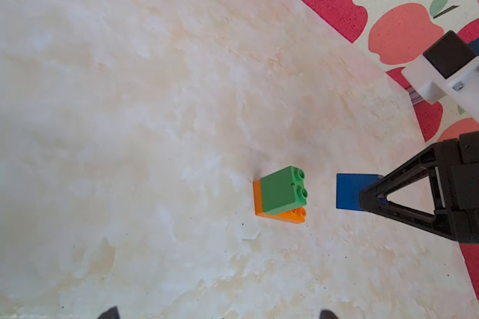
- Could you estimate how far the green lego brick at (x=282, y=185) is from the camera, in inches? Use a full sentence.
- The range from the camera to the green lego brick at (x=282, y=185) is 11.6 in.
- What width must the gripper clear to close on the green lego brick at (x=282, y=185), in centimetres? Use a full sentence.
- The green lego brick at (x=282, y=185) has a width of 4.1 cm.
